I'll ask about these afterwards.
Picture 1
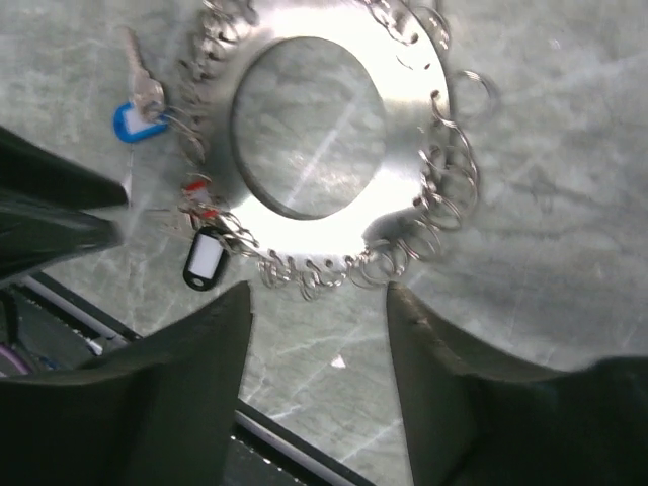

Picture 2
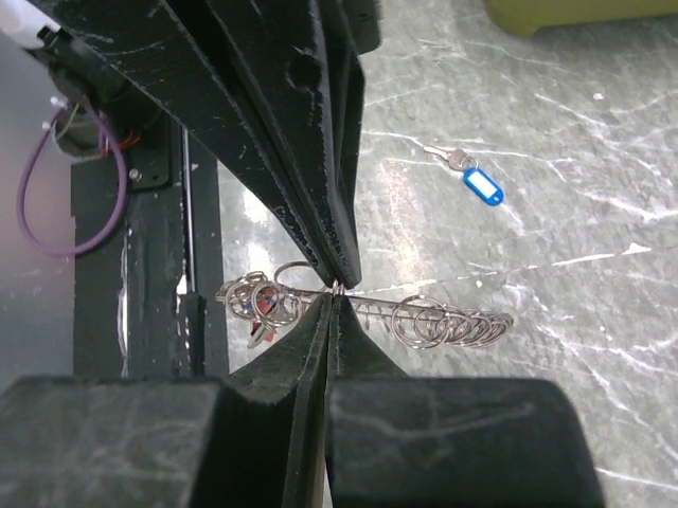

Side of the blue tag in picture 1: left.
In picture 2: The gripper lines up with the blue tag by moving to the right.
